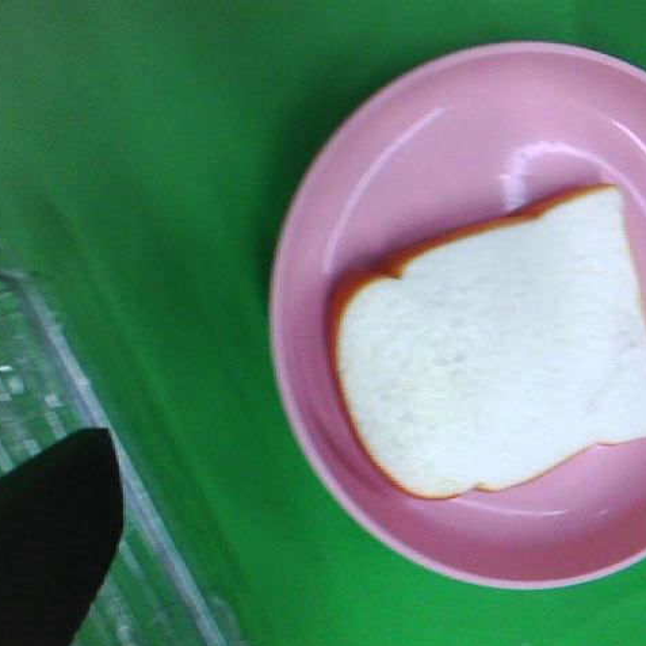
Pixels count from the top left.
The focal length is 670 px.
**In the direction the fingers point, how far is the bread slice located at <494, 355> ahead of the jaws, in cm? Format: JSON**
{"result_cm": 13.2}

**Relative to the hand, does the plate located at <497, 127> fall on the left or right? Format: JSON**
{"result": "right"}

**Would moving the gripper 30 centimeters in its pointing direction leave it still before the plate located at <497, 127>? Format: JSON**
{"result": false}

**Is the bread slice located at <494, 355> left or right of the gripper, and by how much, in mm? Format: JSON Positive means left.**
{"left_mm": -43}

